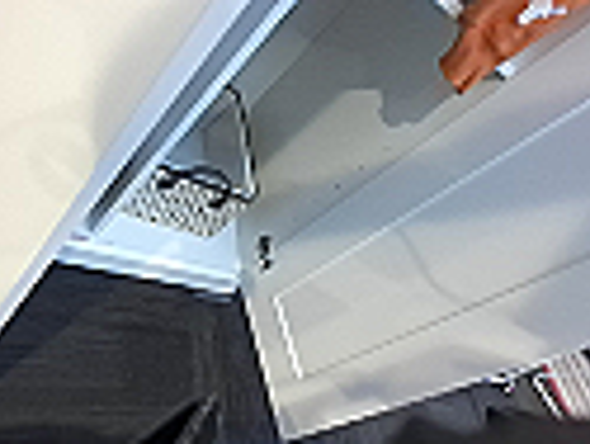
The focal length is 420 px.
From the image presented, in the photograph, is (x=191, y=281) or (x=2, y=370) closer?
(x=2, y=370)

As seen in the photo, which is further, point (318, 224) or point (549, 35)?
point (318, 224)

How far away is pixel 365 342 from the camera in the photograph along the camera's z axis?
2.553 ft

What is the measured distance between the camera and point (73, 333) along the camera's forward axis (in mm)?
803

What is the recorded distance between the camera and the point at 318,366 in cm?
84.3

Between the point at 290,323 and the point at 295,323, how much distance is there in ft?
0.045

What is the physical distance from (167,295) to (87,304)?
0.199 m

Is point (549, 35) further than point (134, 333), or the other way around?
point (134, 333)

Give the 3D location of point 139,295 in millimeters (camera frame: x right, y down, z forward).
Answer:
(-361, 169, 954)

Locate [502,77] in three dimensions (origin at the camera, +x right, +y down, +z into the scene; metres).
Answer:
(0.323, -0.225, 0.688)

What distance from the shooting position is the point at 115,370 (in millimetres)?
824

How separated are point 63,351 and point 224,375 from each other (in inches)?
14.88

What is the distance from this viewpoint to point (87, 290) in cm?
87.1

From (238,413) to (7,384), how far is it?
499 millimetres

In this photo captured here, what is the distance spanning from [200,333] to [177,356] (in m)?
0.095

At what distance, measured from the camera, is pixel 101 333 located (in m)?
0.844

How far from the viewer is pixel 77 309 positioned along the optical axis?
834 mm

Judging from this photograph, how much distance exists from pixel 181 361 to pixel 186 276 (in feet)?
0.661

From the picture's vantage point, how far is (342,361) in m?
0.806

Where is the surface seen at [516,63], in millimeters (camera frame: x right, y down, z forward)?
(336, -240, 671)

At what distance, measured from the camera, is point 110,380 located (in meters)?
0.808
